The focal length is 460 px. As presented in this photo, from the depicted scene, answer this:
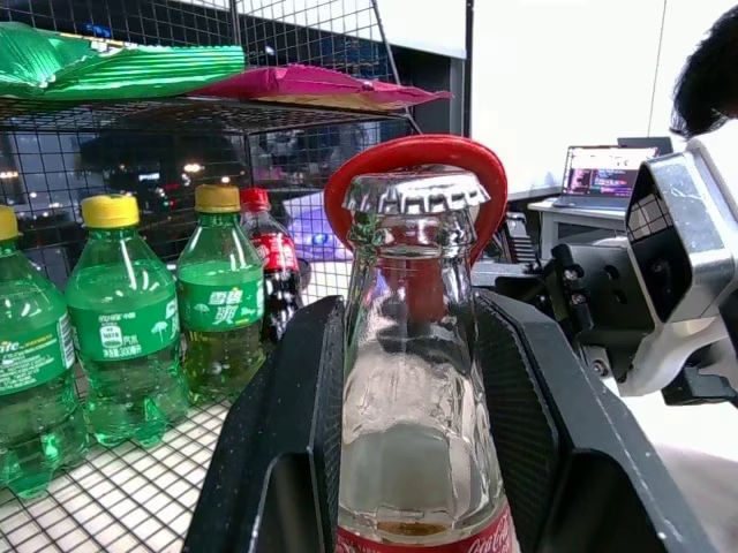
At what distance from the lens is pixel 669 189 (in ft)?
0.427

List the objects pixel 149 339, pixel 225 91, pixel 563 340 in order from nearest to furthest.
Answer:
pixel 563 340 < pixel 225 91 < pixel 149 339

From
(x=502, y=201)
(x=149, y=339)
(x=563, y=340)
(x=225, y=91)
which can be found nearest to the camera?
(x=563, y=340)

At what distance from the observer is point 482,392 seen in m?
0.094

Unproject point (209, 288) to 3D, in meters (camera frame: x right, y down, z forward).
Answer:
(-0.110, 0.006, 0.313)

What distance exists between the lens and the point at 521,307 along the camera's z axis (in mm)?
91

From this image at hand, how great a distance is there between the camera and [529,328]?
7.9cm

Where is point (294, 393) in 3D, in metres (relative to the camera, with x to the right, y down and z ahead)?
(-0.011, 0.016, 0.064)

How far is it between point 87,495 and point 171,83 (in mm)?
232

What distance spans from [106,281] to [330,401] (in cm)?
24.5

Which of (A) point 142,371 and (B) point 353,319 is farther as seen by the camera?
(A) point 142,371

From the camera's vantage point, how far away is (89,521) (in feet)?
0.781

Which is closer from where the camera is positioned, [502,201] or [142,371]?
[502,201]

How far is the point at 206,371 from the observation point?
1.098ft

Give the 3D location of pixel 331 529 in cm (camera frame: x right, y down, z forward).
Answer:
(-0.5, 3.6, 6.5)

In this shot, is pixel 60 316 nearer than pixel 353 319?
No

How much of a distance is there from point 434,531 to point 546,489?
39mm

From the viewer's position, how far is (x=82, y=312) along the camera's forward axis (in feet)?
0.851

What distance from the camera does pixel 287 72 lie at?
0.201 m

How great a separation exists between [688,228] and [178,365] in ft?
0.971

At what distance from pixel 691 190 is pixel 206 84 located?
17.4cm

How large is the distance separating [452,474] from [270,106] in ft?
0.681

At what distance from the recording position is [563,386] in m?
0.063
